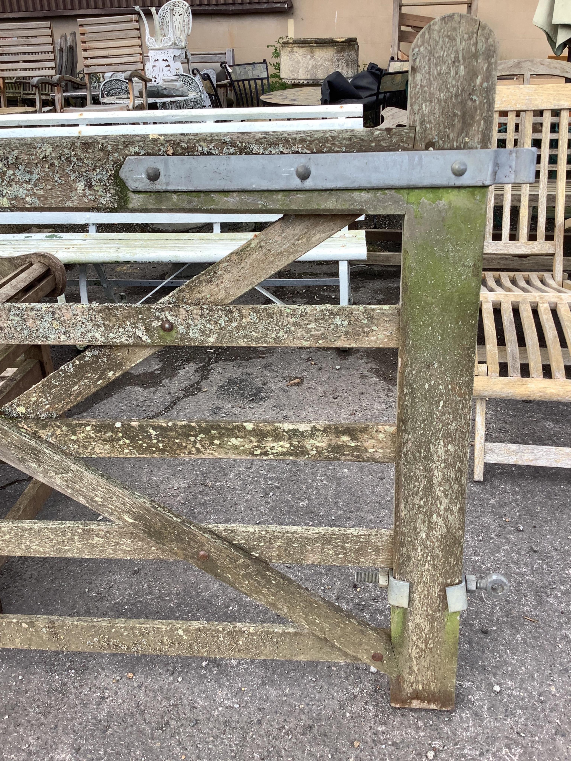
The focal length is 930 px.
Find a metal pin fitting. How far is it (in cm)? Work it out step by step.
Pixel: (489, 584)
Edge pixels: (466, 581), (509, 587)
Span in pixels = sqrt((509 - 466)^2 + (587 - 581)^2) = 43 px
Actual span ≈ 8.2 cm
Depth = focal length * actual span / span in pixels = 930 * 8.2 / 43 = 177.3 cm
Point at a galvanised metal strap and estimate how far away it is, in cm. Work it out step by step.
Pixel: (332, 169)
Edge pixels: (122, 175), (533, 166)
Span in pixels = sqrt((533 - 122)^2 + (175 - 166)^2) = 411 px
Actual span ≈ 63.5 cm
Depth = focal length * actual span / span in pixels = 930 * 63.5 / 411 = 143.7 cm
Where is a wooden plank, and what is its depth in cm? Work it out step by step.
Pixel: (438, 354)
Edge pixels: (422, 706), (454, 14)
Span in pixels = sqrt((454 - 422)^2 + (706 - 14)^2) = 693 px
Actual span ≈ 114.9 cm
Depth = focal length * actual span / span in pixels = 930 * 114.9 / 693 = 154.2 cm
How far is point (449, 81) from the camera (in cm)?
139.2
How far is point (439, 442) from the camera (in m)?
1.59
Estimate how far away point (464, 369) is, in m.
1.55
